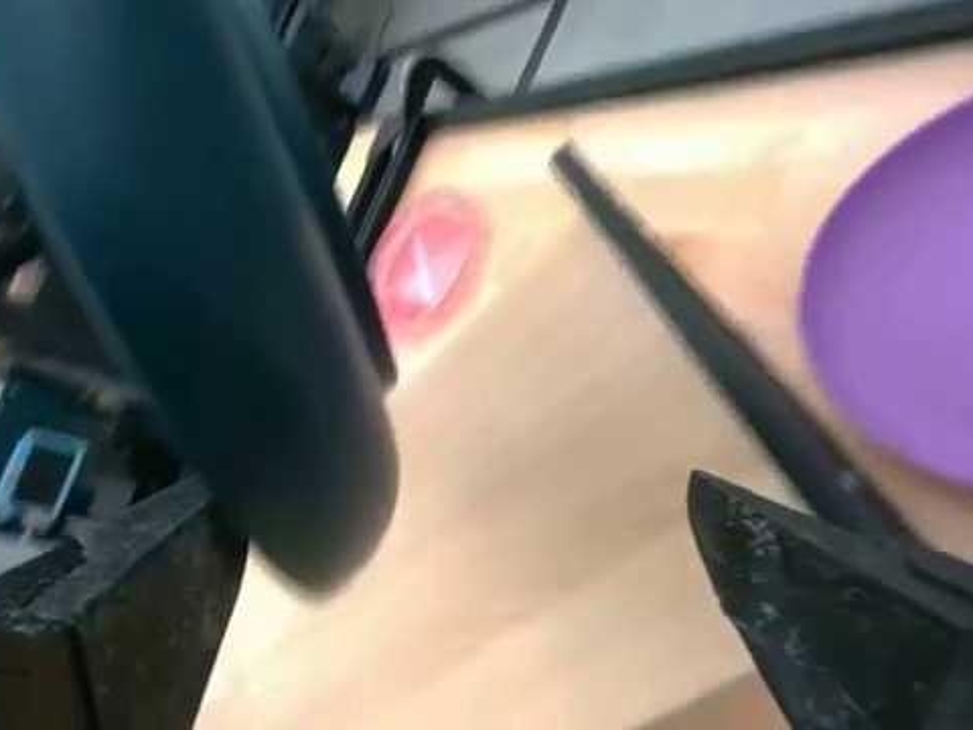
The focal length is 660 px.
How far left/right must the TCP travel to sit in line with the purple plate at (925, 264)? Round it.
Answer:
24 cm right
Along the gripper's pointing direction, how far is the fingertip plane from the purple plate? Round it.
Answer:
21 cm
